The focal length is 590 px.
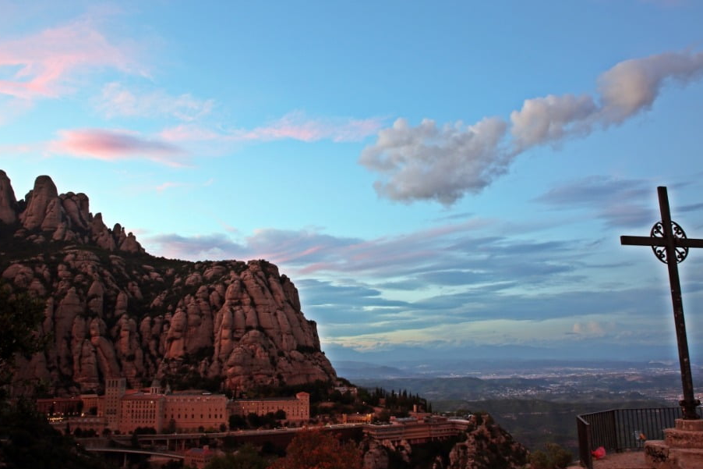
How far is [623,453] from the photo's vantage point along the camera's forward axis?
18.6 meters

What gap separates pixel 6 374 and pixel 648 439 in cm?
2041

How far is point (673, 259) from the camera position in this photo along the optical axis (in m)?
17.4

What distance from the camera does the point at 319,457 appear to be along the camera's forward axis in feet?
72.1

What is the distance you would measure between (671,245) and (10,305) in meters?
19.5

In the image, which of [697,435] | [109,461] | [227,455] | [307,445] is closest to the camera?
[697,435]

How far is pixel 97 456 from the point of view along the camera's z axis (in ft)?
240

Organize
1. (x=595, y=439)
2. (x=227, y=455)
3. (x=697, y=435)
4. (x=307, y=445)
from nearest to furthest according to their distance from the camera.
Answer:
(x=697, y=435)
(x=595, y=439)
(x=307, y=445)
(x=227, y=455)

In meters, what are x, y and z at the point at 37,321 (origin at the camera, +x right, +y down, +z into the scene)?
(-9.67, 2.68, 18.10)

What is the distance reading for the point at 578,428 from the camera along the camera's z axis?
52.4ft

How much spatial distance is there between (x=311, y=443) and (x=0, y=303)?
11.9 metres

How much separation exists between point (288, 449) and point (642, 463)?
500 inches

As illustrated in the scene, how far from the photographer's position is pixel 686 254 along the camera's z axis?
1751 cm

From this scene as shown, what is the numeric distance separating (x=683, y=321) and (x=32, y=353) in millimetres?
19321

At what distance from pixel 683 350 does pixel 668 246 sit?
2949mm

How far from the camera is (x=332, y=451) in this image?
2241 cm

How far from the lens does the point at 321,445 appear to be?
22448 millimetres

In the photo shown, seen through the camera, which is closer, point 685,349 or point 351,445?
point 685,349

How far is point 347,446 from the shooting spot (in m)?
25.0

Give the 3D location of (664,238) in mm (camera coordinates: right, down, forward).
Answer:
(9092, 110, 17471)

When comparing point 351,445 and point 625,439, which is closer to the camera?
point 625,439

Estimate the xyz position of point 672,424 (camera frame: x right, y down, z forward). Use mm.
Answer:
(10523, 6201, 19683)

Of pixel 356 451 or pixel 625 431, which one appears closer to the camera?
pixel 625 431
